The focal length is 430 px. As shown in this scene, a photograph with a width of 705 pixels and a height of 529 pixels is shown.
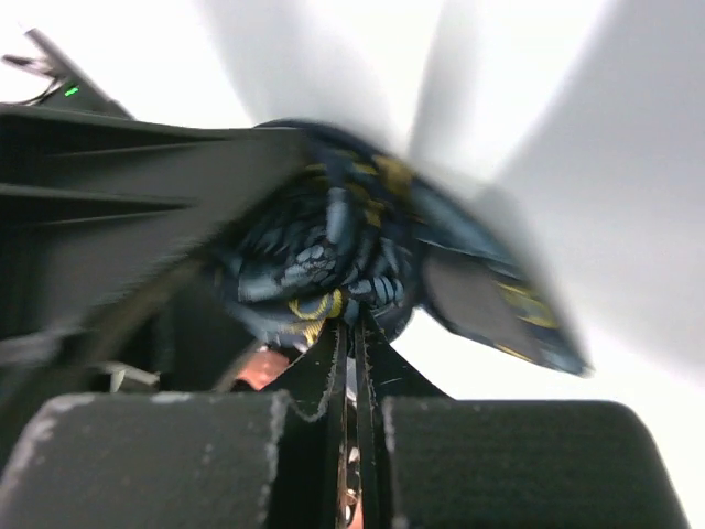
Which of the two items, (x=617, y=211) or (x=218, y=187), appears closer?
(x=617, y=211)

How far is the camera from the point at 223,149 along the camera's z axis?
12.9cm

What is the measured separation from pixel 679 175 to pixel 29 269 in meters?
0.13

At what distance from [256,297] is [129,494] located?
4.23 inches

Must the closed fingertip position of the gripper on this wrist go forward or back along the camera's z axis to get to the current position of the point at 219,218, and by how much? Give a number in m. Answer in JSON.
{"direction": "back", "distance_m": 0.031}

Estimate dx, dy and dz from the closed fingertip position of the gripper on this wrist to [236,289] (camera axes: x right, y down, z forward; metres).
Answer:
(-0.036, -0.007, -0.009)

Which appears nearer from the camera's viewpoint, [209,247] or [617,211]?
[617,211]

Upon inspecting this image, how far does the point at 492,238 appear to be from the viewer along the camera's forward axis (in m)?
0.12

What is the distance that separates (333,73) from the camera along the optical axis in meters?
0.12

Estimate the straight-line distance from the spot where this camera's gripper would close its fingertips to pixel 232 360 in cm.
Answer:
7.3

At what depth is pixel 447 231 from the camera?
0.13 m

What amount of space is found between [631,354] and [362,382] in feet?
0.26

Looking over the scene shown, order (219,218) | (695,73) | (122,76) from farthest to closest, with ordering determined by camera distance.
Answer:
(122,76)
(219,218)
(695,73)

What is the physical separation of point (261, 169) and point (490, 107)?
6.7 cm

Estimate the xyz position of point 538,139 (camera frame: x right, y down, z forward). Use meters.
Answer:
(0.039, -0.025, 0.089)

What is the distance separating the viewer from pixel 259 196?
124mm

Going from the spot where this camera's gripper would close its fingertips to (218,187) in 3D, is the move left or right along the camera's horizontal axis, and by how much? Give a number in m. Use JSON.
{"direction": "left", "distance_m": 0.036}

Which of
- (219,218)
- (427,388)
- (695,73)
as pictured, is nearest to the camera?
(695,73)

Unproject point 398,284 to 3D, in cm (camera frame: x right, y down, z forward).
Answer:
(1.6, 0.8, 13.9)

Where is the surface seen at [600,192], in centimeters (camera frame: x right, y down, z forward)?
(5.1, -1.3, 8.6)

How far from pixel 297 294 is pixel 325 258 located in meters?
0.01

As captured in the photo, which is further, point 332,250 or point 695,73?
point 332,250

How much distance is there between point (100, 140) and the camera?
12.0 centimetres

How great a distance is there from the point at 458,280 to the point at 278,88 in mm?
94

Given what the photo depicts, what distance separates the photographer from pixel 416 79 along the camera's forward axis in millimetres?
102

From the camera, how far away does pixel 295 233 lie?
0.14 metres

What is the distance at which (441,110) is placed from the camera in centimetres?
10.3
